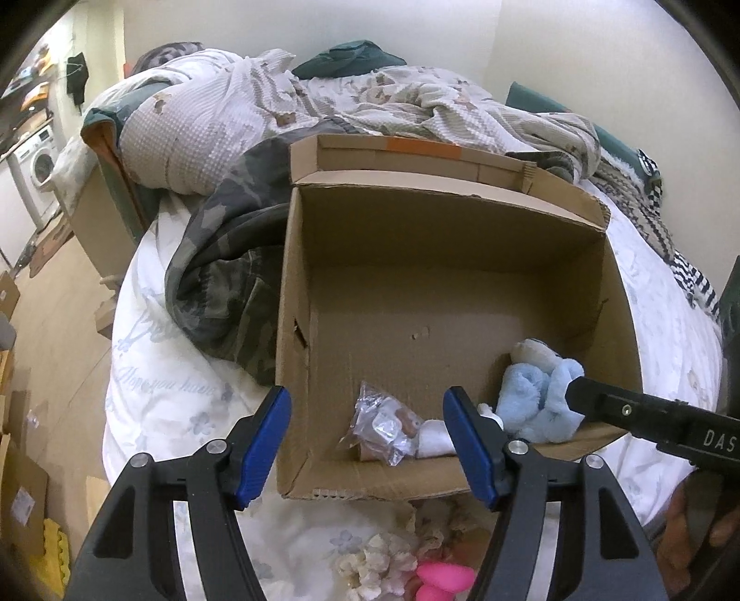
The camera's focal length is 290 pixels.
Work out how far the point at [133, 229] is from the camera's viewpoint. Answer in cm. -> 36.3
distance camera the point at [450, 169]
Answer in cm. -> 32.8
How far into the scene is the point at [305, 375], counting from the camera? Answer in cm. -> 21.3
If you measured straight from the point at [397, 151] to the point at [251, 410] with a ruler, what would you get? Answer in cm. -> 32.9
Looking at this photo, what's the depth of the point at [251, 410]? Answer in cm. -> 21.4
